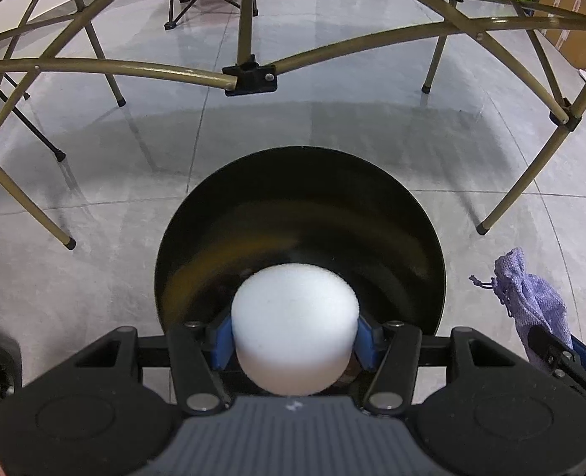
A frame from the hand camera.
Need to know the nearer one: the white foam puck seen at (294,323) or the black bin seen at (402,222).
The white foam puck.
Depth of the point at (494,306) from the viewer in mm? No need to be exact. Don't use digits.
Four hundred seventy-three millimetres.
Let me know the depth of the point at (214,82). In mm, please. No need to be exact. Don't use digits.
Two hundred forty-seven millimetres.
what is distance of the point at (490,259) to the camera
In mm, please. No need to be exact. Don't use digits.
Five hundred thirteen millimetres.
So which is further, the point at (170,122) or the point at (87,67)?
The point at (170,122).
